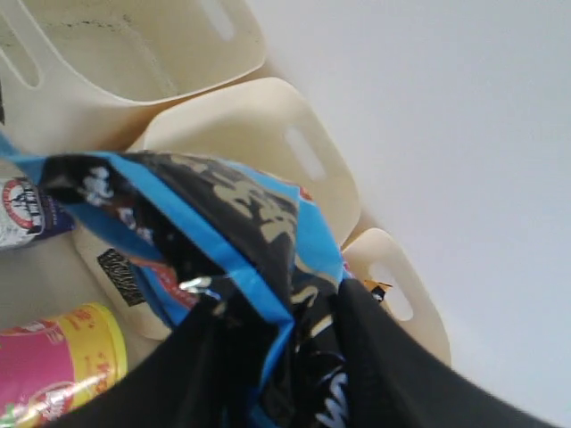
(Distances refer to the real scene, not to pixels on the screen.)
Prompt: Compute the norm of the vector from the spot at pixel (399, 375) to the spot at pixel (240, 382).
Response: 1in

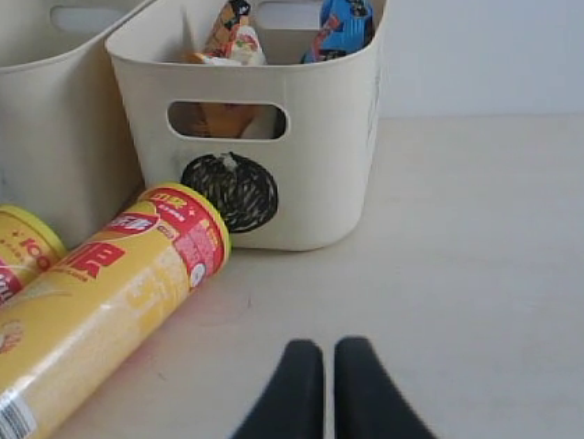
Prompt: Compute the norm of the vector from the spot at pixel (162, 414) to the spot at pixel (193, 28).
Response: 14in

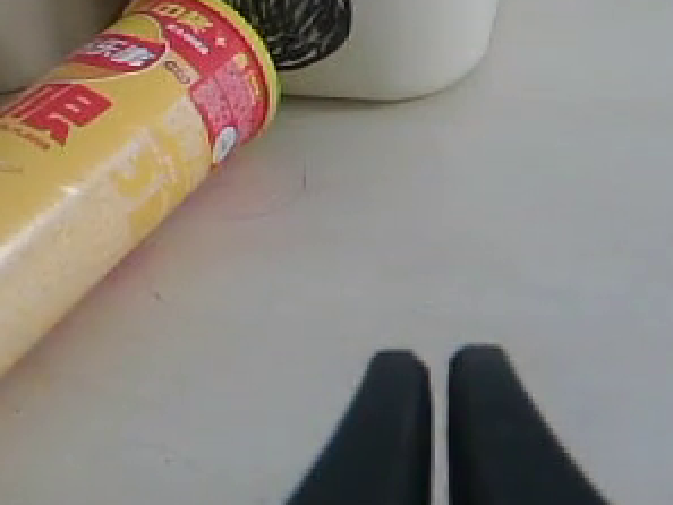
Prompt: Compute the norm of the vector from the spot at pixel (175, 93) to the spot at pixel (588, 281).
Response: 6in

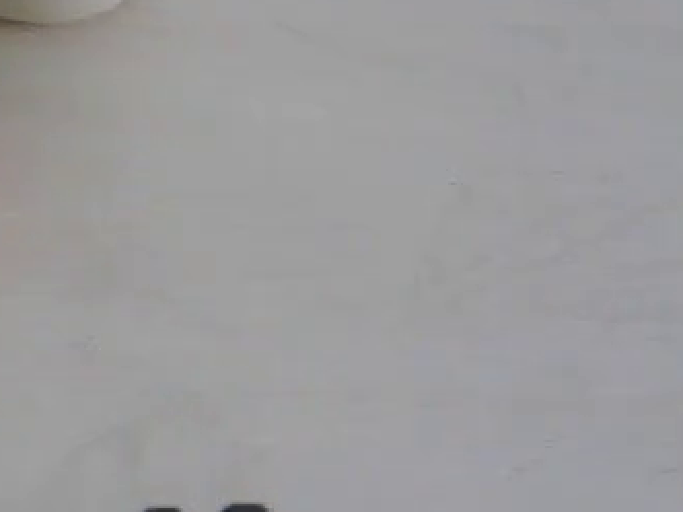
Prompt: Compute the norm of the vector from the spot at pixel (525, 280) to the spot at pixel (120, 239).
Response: 6in

